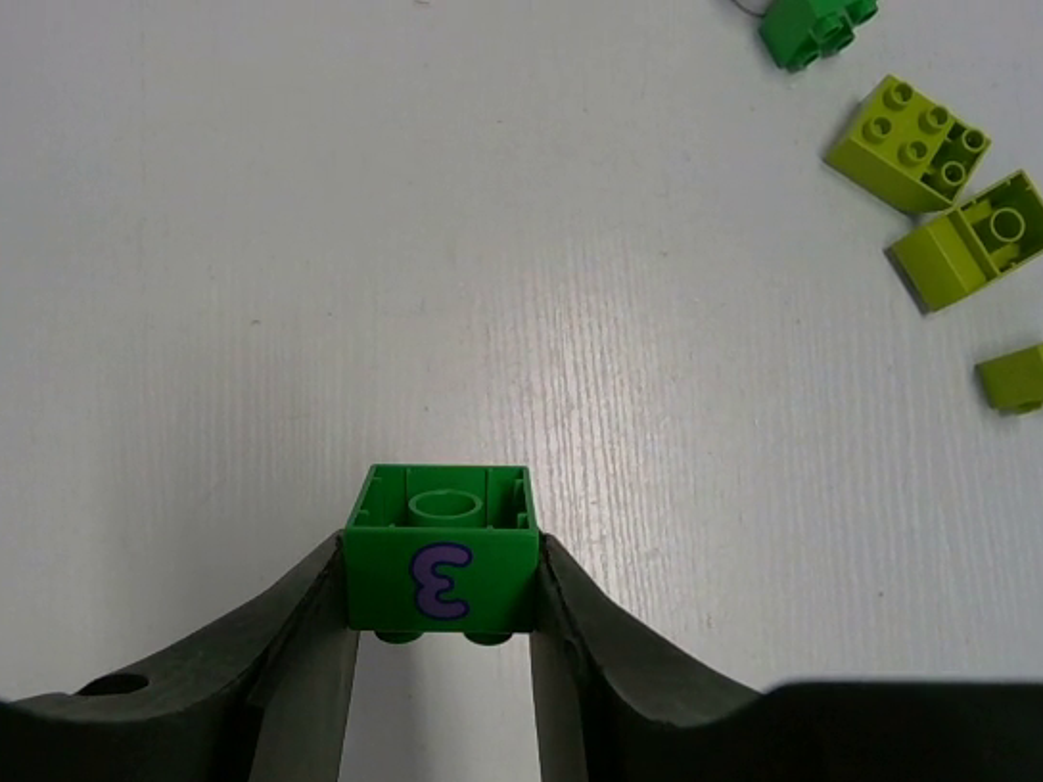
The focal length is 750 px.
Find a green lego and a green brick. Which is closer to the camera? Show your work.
Green lego: at (441, 541), depth ≈ 12.0 cm
Green brick: at (1003, 227), depth ≈ 28.3 cm
Comparison: 12.0 < 28.3
Closer to the camera: green lego
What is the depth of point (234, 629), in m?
0.09
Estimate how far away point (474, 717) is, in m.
0.27
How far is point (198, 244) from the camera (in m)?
0.28
